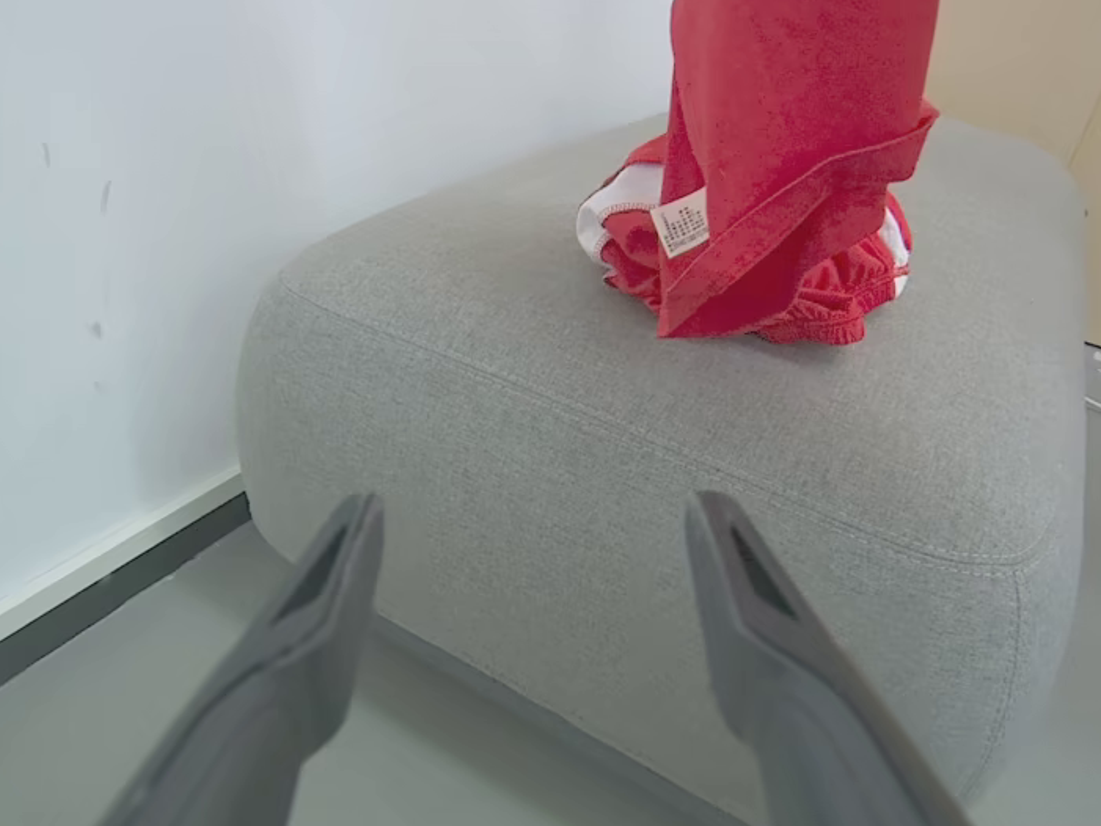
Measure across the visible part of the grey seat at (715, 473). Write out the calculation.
Physical size ~ 54.0 cm
Opposite edges: (244, 476), (1081, 472)
Apparent size = sqrt((1081 - 244)**2 + (476 - 472)**2) = 837 px
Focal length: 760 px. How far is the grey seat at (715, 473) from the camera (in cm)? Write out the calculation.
Distance = focal length * physical size / apparent size = 760 * 54.0 / 837 = 49.0 cm
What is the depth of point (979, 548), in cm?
36.9
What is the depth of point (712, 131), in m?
0.338
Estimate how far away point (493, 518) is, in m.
0.451
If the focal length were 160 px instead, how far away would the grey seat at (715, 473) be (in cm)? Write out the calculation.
Distance = focal length * physical size / apparent size = 160 * 54.0 / 837 = 10.3 cm
